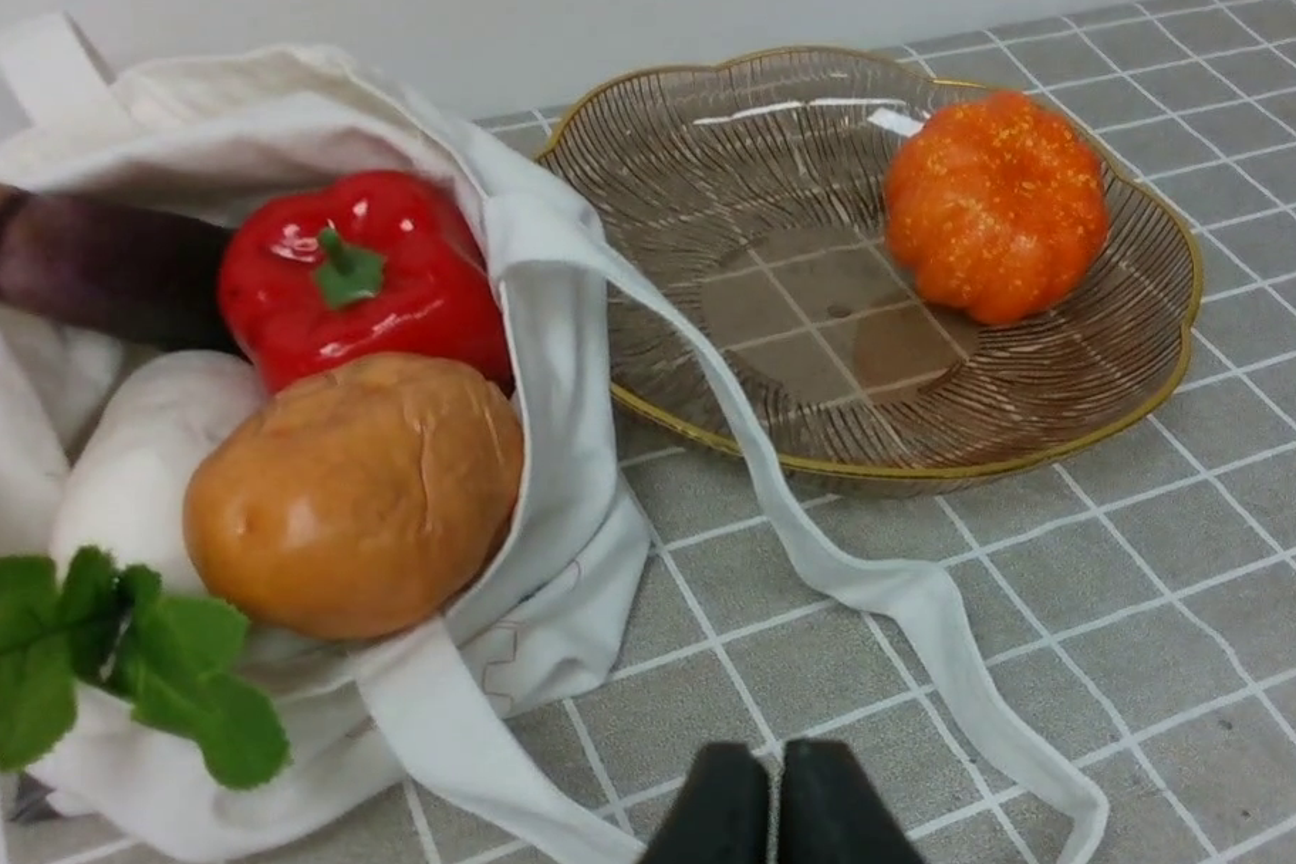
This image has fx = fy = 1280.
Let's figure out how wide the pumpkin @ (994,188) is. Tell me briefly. I'd estimate 82 millimetres.
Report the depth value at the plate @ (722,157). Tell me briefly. The camera is 527 millimetres from the plate @ (722,157).
